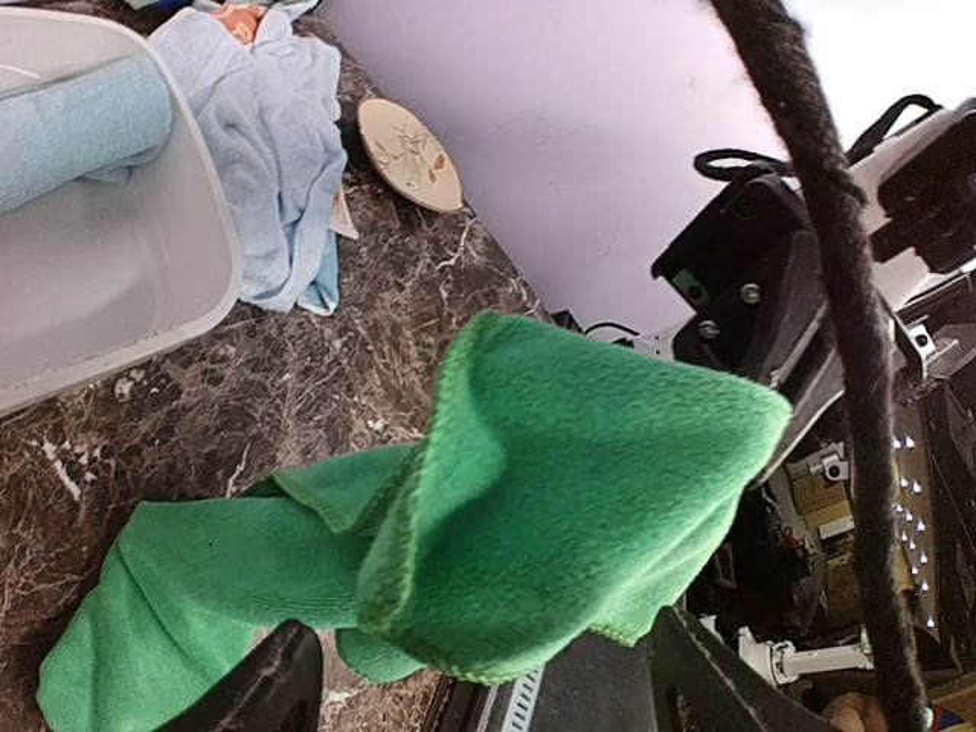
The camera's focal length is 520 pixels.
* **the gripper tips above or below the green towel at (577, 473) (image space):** Below
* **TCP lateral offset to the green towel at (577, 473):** Right by 0.7 inches
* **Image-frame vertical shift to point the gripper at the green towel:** Up
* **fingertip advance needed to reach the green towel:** 1.0 inches
